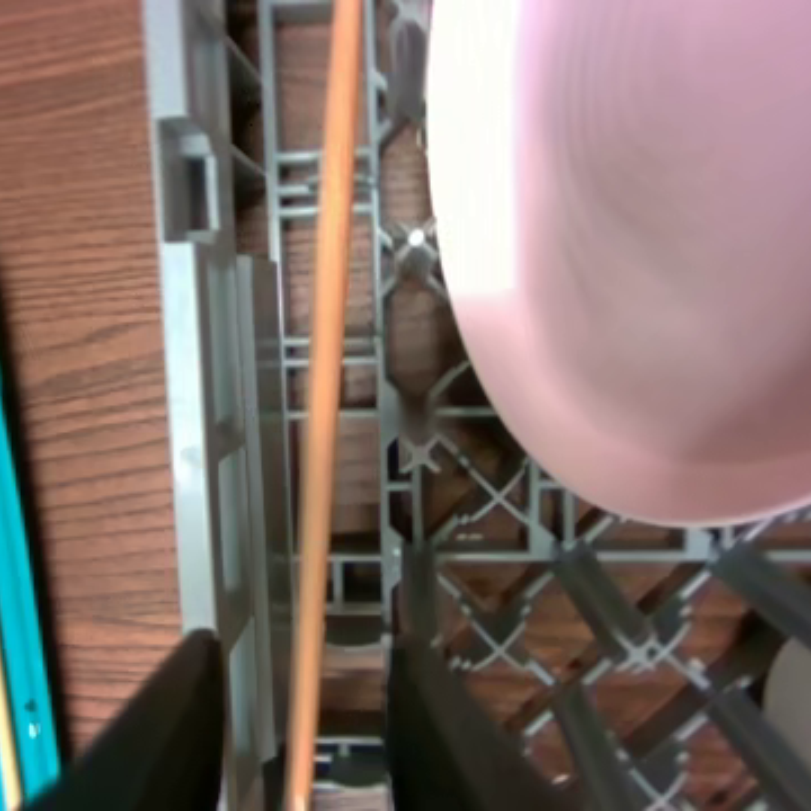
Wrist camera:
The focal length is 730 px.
Question: In the camera view, which horizontal direction from the gripper is the grey dishwasher rack at (192, 339) in?
a: right b: left
Answer: b

Question: Down or up — which way should the gripper shift in the frame to retreat from the grey dishwasher rack at (192, 339)?
a: down b: up
Answer: a

